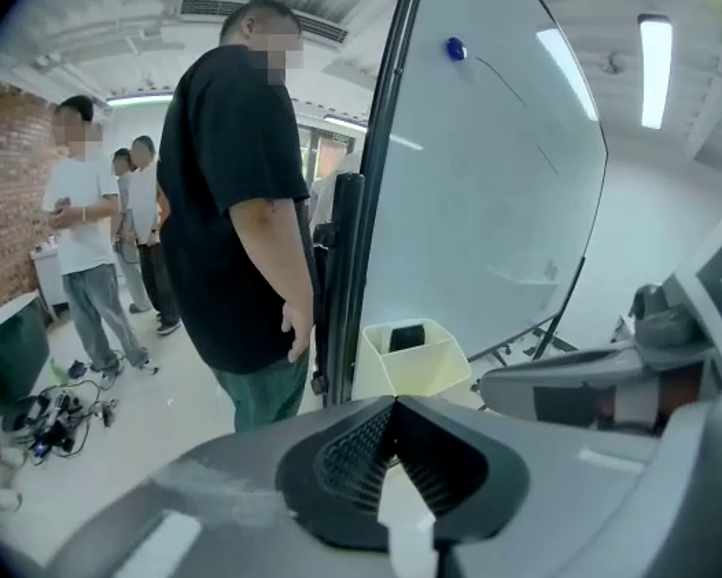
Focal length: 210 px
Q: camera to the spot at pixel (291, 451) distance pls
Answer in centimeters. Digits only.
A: 5.1
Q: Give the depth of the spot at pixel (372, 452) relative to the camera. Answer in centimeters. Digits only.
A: 8.0
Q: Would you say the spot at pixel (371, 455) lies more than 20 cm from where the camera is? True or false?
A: false
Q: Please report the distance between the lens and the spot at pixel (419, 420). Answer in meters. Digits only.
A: 0.079
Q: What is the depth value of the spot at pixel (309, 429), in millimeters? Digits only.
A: 65
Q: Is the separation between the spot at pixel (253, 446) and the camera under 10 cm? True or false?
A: true
